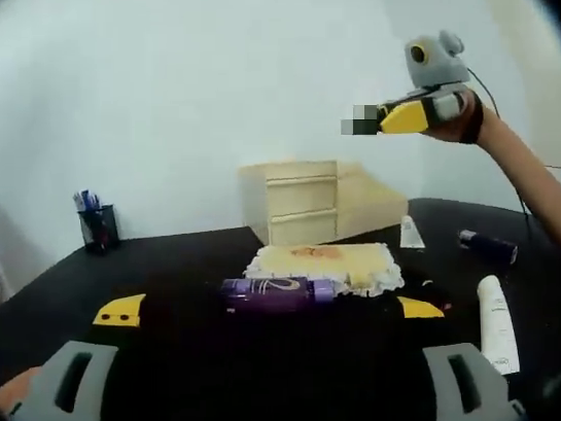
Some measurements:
Compare the purple cosmetic bottle at (277, 289) with the black table at (189, 265): which one is closer to the camera?
A) the purple cosmetic bottle B) the black table
A)

please estimate depth for the small wooden drawer chest at (304, 201)
A) 0.613 meters B) 0.366 meters
B)

Can you tell if the pen holder at (97, 225) is closer to the camera than the yellow frilled cloth at (323, 265)?
A) Yes B) No
B)

How big is the depth gap between point (142, 121) and the white tube at (411, 234)?
A) 0.076 meters B) 0.035 meters
A)

For point (327, 67) and point (401, 79), whose distance to the camera is larger?
A) point (401, 79) B) point (327, 67)
A)

Distance of point (231, 272) from the lens?
A) 0.620 meters B) 0.293 meters C) 1.314 meters
B)

